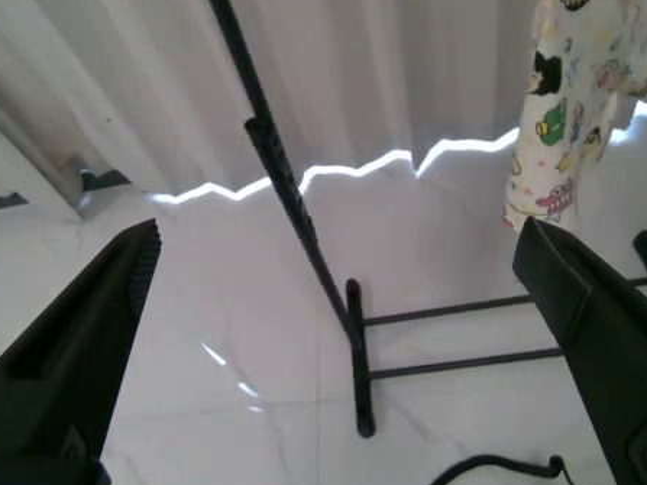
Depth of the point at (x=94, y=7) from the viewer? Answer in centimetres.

107.1 centimetres

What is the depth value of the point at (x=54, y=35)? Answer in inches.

43.6 inches

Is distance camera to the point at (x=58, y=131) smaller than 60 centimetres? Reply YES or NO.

NO

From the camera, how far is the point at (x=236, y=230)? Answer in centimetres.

142.9 centimetres

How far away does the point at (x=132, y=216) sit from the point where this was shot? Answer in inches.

60.9 inches

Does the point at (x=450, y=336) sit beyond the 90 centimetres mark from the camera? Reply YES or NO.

YES

